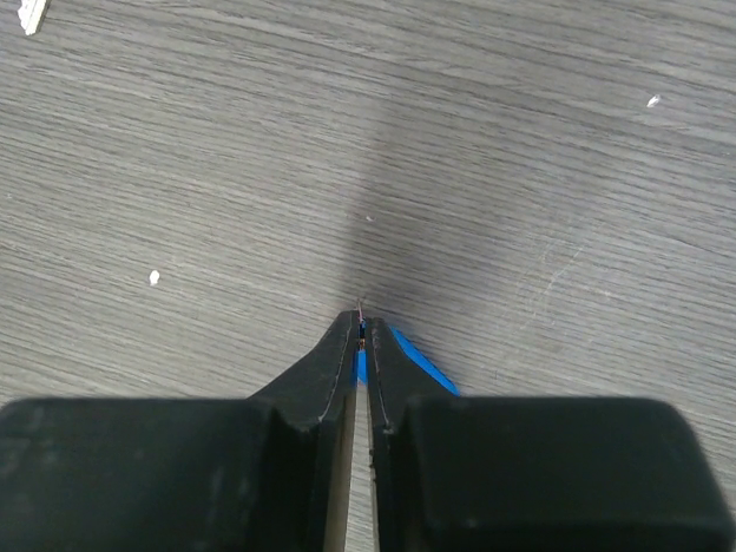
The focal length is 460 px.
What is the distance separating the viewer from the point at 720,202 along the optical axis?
0.137 m

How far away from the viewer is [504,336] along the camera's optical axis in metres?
0.155

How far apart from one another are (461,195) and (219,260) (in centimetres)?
8.5

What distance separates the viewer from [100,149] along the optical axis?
0.158 meters

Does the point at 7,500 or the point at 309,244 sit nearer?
the point at 7,500

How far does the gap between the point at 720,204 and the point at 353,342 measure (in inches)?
4.60

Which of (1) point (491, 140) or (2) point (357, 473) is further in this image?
(2) point (357, 473)

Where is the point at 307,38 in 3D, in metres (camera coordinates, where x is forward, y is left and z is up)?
(0.141, 0.019, 0.073)

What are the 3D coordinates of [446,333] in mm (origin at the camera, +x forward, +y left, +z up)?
(157, -27, -19)

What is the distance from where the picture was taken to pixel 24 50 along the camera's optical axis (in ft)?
0.504

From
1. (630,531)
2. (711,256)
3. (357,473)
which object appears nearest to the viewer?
(630,531)

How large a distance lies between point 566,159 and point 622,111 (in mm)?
20

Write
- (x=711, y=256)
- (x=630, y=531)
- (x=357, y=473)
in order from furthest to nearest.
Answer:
(x=357, y=473), (x=711, y=256), (x=630, y=531)

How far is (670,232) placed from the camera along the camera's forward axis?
5.53 inches

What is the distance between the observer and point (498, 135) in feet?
0.461

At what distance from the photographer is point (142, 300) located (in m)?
0.169

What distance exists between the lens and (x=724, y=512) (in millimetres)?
30

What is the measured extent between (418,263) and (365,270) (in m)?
0.018

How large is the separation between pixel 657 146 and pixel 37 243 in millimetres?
213

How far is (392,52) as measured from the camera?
13.9 centimetres

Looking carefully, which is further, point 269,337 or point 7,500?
point 269,337

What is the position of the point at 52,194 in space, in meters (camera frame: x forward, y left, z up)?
(0.164, 0.113, 0.029)

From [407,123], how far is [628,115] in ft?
0.213
